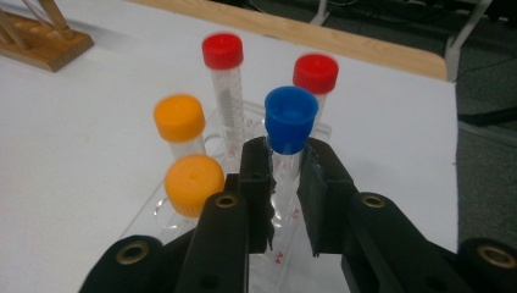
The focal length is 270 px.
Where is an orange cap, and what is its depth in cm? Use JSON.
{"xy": [194, 178], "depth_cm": 9.1}
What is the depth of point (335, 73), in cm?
12.2
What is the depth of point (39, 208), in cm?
21.3
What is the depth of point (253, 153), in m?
0.089
